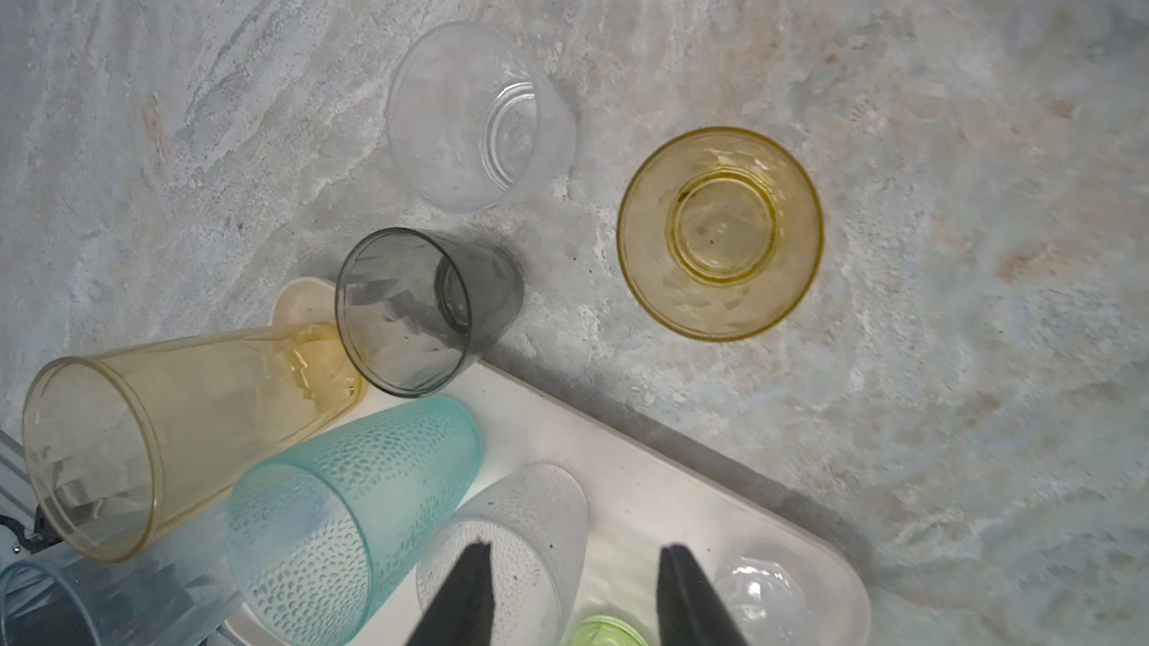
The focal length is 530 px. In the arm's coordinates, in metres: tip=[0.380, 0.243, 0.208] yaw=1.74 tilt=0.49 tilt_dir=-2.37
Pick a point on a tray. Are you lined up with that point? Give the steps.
Tray: at (645, 455)
Spot straight below the gripper: (694, 352)
Error right in the image: about -0.024 m
Error up in the image: about -0.051 m
Image right, in the arm's axes = (cos(yaw), sin(yaw)) = (cos(1.74), sin(1.74)) = (-0.168, 0.986)
Image up, in the arm's axes = (-sin(yaw), cos(yaw)) = (-0.986, -0.168)
Move = error right * image right + error up * image up = -0.024 * (-0.168, 0.986) + (-0.051) * (-0.986, -0.168) = (0.054, -0.015) m
New position = tip + move = (0.380, 0.243) + (0.054, -0.015) = (0.434, 0.228) m
Length of the move = sqrt(0.054^2 + (-0.015)^2) = 0.056 m
Lined up (within 0.02 m)? 0.056 >= 0.02, so no
